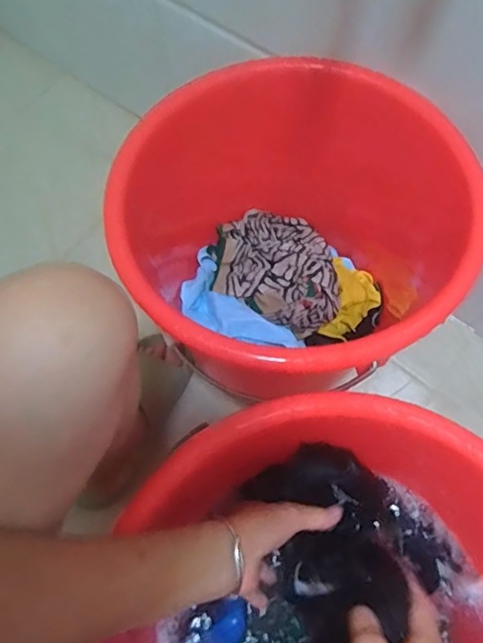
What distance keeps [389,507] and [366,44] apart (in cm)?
47.6

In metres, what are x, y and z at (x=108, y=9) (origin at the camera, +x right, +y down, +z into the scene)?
(-0.313, -0.734, 1.228)

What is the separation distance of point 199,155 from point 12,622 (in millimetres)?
526

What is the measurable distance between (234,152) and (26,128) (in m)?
0.571

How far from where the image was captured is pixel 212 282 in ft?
2.488

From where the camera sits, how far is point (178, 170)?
67.9cm

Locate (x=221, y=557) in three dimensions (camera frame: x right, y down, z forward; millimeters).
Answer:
(-14, 169, 390)

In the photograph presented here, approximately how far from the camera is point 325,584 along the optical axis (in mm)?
480

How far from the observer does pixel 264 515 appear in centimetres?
42.8

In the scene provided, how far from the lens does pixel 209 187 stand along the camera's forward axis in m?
0.723

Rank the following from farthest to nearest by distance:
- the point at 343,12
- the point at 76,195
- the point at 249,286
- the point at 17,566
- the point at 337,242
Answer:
1. the point at 76,195
2. the point at 337,242
3. the point at 249,286
4. the point at 343,12
5. the point at 17,566

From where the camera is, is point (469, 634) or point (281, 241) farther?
point (281, 241)

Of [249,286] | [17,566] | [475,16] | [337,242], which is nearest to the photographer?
[17,566]

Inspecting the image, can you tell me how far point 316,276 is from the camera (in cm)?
70.6

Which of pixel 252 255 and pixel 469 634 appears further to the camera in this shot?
pixel 252 255

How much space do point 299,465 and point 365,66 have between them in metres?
0.423

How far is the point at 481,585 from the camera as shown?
19.27 inches

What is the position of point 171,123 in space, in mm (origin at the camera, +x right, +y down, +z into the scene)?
(-78, -222, 589)

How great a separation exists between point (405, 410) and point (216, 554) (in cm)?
18.0

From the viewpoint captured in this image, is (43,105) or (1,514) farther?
(43,105)

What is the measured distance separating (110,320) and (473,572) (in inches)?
16.06

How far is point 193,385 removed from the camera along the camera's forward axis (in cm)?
77.3

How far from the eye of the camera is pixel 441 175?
2.283 feet
